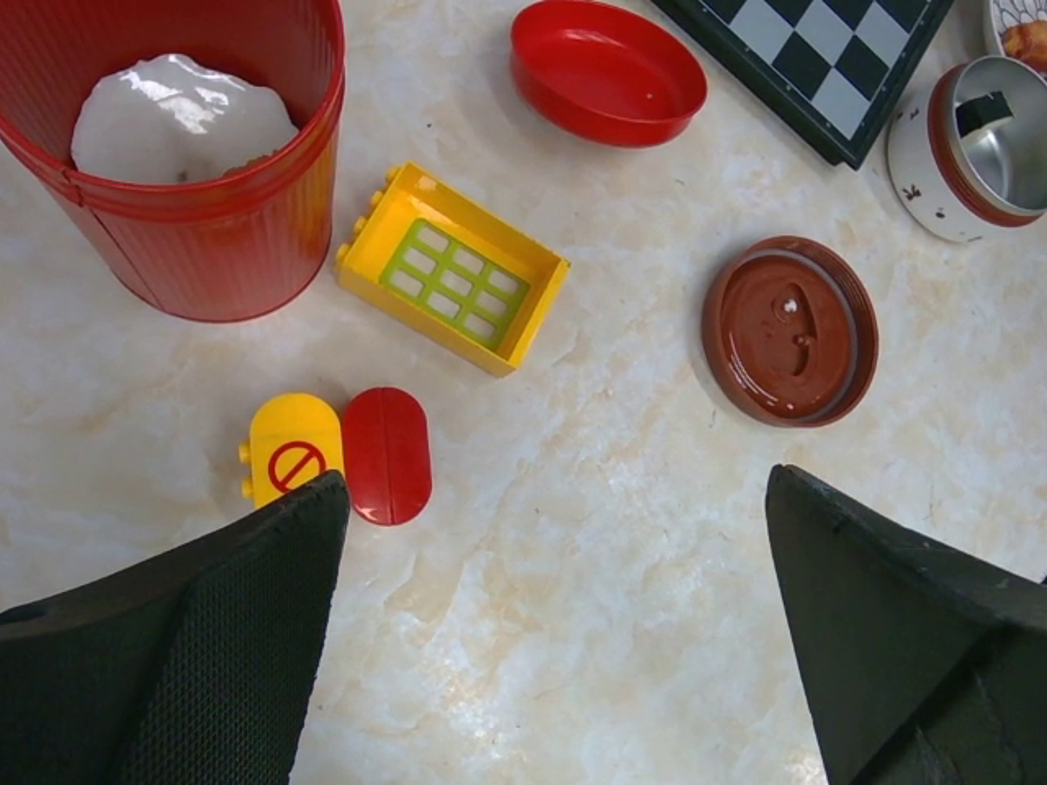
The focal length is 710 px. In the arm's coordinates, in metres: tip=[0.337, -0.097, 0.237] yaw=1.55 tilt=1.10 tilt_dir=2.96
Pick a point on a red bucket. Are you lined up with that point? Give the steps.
Red bucket: at (215, 246)
Where the gripper would land if lowered vertically: (431, 516)
Error right in the image ≈ -0.091 m
Error up in the image ≈ 0.086 m
Image right, in the arm's axes = (cos(yaw), sin(yaw)) = (cos(1.55), sin(1.55)) = (0.021, 1.000)
Image up, in the arm's axes = (-sin(yaw), cos(yaw)) = (-1.000, 0.021)
Move = error right × image right + error up × image up = -0.091 × (0.021, 1.000) + 0.086 × (-1.000, 0.021) = (-0.088, -0.089) m
Goal = tip + move = (0.337, -0.097) + (-0.088, -0.089) = (0.249, -0.186) m
Length of the move = √((-0.088)² + (-0.089)²) = 0.125 m
Lined up (within 0.02 m)? 0.125 ≥ 0.02, so no
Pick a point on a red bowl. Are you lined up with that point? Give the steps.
Red bowl: at (604, 72)
Where the gripper would land if lowered vertically: (431, 516)
Error right in the image ≈ 0.089 m
Error up in the image ≈ 0.256 m
Image right, in the arm's axes = (cos(yaw), sin(yaw)) = (cos(1.55), sin(1.55)) = (0.021, 1.000)
Image up, in the arm's axes = (-sin(yaw), cos(yaw)) = (-1.000, 0.021)
Move = error right × image right + error up × image up = 0.089 × (0.021, 1.000) + 0.256 × (-1.000, 0.021) = (-0.254, 0.094) m
Goal = tip + move = (0.337, -0.097) + (-0.254, 0.094) = (0.083, -0.003) m
Length of the move = √((-0.254)² + 0.094²) = 0.271 m
Lined up (within 0.02 m)? 0.271 ≥ 0.02, so no
